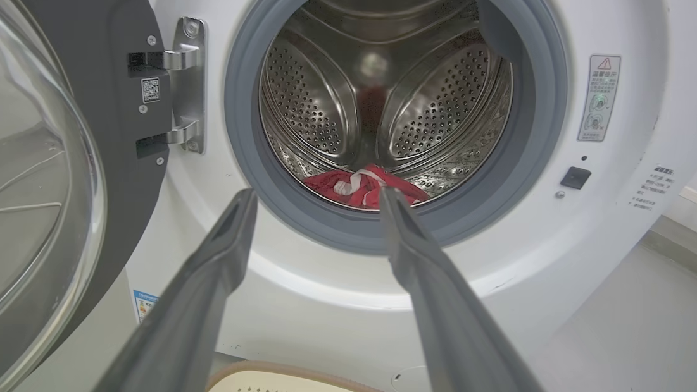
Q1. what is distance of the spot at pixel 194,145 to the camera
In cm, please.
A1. From the viewpoint of this photo, the spot at pixel 194,145 is 34.5 centimeters away.

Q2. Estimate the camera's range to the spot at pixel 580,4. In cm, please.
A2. The z-distance from the camera to the spot at pixel 580,4 is 25.7 centimeters.

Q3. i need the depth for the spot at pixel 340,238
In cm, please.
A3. From the viewpoint of this photo, the spot at pixel 340,238 is 40.9 centimeters away.

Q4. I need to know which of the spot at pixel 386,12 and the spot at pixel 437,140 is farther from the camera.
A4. Of the two, the spot at pixel 386,12 and the spot at pixel 437,140, the farther is the spot at pixel 437,140.

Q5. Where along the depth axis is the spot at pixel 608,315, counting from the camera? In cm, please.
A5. The image puts the spot at pixel 608,315 at a depth of 91.4 centimeters.

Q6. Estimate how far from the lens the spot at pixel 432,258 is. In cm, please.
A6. From where the picture was taken, the spot at pixel 432,258 is about 7.9 centimeters away.

